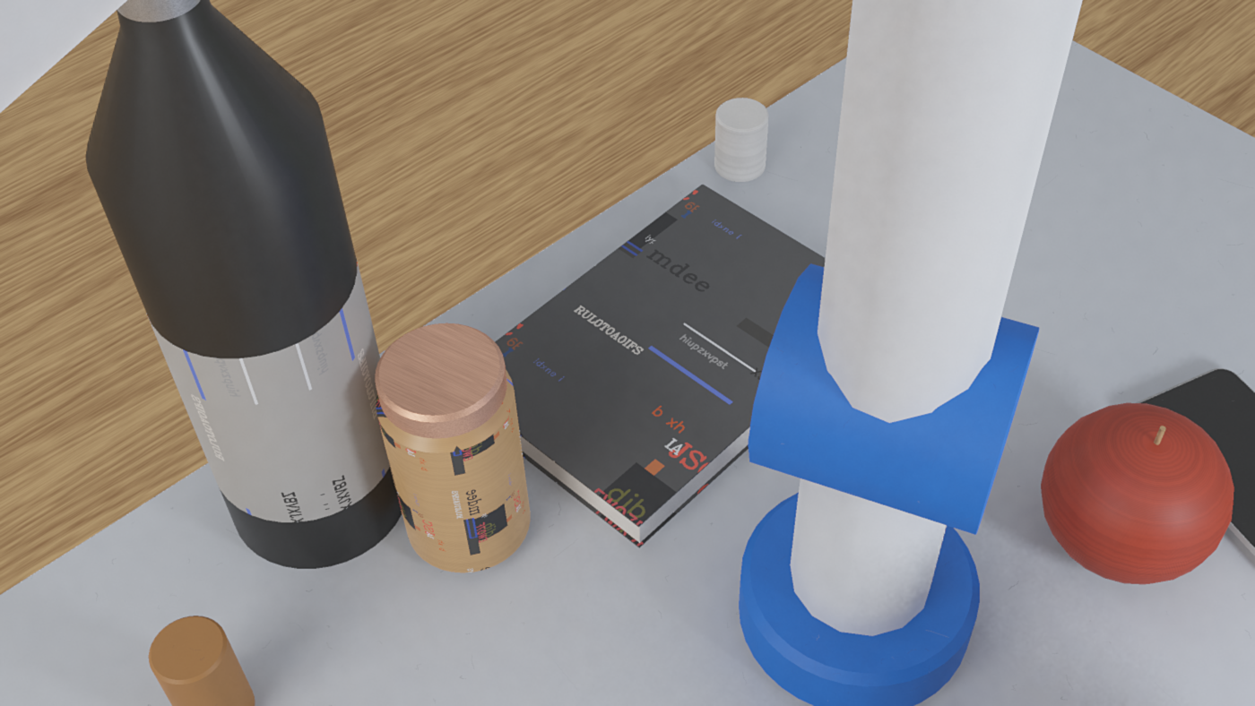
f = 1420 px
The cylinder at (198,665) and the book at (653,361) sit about 273 mm from each other.
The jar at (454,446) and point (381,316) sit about 1257 mm from each other.
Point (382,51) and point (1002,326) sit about 1817 mm from each other.
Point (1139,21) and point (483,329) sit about 1736 mm from each other.
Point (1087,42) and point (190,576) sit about 1837 mm from each other.
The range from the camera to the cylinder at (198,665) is 587 mm.
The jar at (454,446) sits 600 mm from the camera.
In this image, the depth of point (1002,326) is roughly 512 mm.
